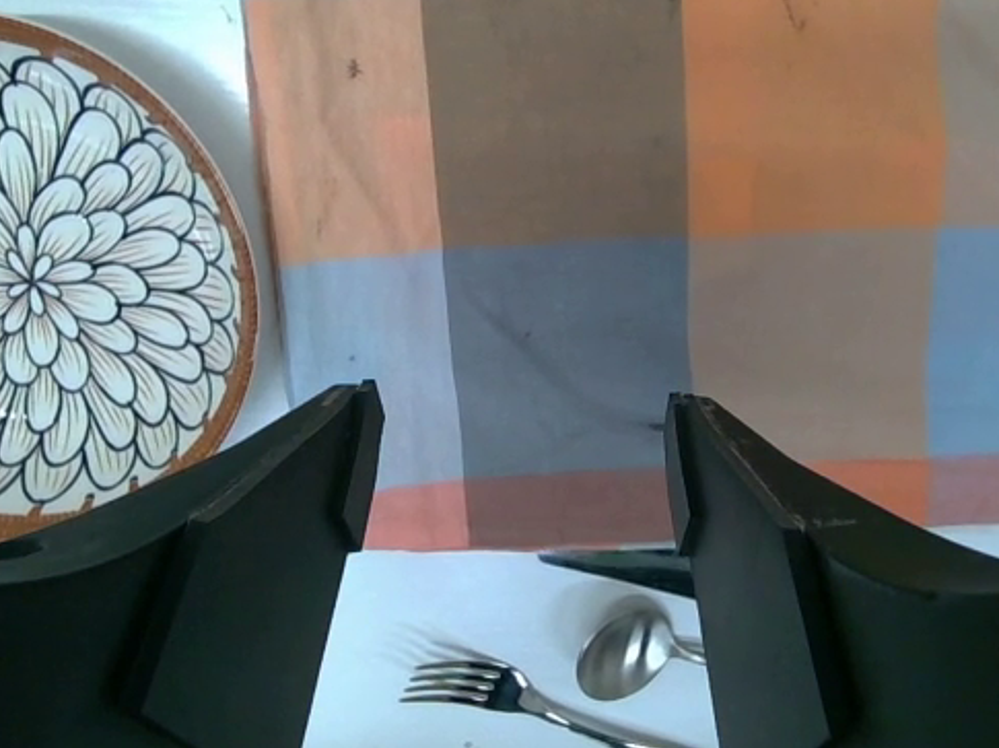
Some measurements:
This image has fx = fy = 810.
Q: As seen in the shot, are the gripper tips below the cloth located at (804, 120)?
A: yes
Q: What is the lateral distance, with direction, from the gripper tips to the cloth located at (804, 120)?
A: right by 10.7 cm
